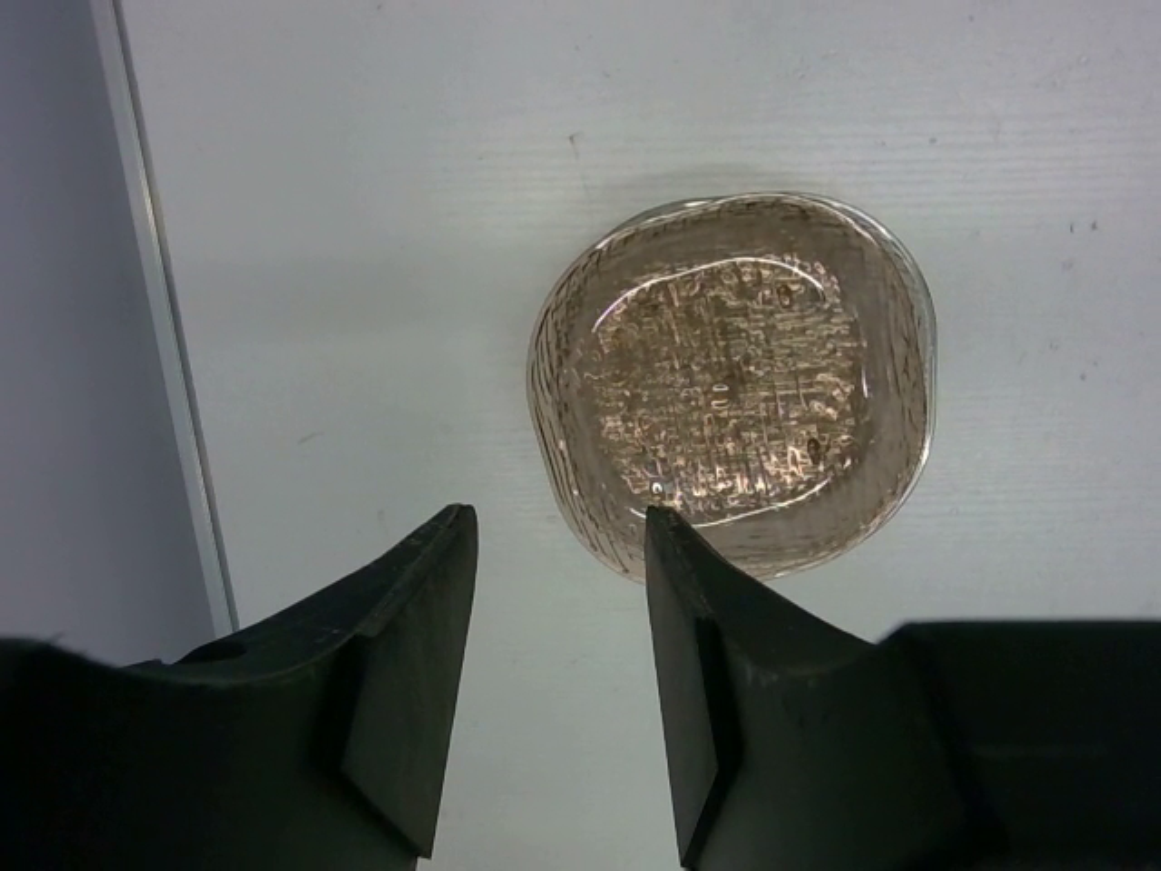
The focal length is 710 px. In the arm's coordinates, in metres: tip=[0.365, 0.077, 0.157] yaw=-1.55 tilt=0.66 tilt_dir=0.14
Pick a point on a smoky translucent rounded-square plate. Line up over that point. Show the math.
Smoky translucent rounded-square plate: pixel (735, 381)
Spot straight below the gripper: (604, 406)
Gap right in the picture: about 0.052 m
Gap up in the picture: about 0.010 m
Picture right, in the arm's axes = (cos(yaw), sin(yaw)) = (cos(-1.55), sin(-1.55)) = (0.021, -1.000)
Picture up, in the arm's axes = (-sin(yaw), cos(yaw)) = (1.000, 0.021)
Move = gap right * picture right + gap up * picture up = 0.052 * (0.021, -1.000) + 0.010 * (1.000, 0.021) = (0.011, -0.052) m
Goal = tip + move = (0.365, 0.077) + (0.011, -0.052) = (0.376, 0.025) m
Length of the move = sqrt(0.011^2 + (-0.052)^2) = 0.053 m
Lined up before the move (within 0.02 m)? 0.053 >= 0.02, so no
